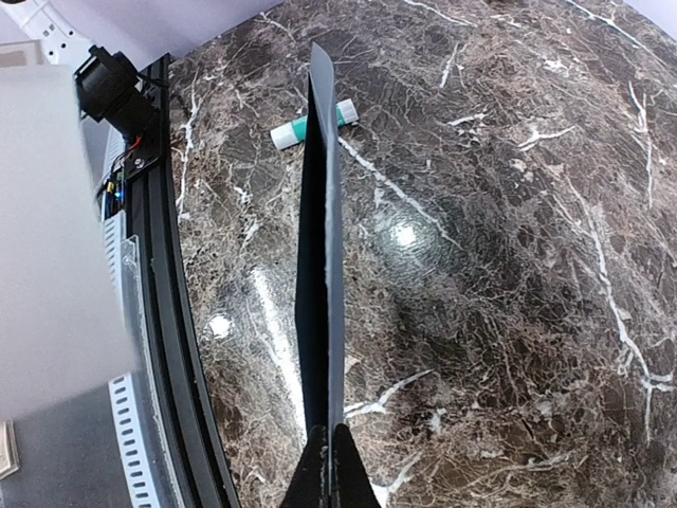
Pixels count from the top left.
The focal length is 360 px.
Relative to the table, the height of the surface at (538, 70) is 0.0 in.
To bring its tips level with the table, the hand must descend 6.5 in.
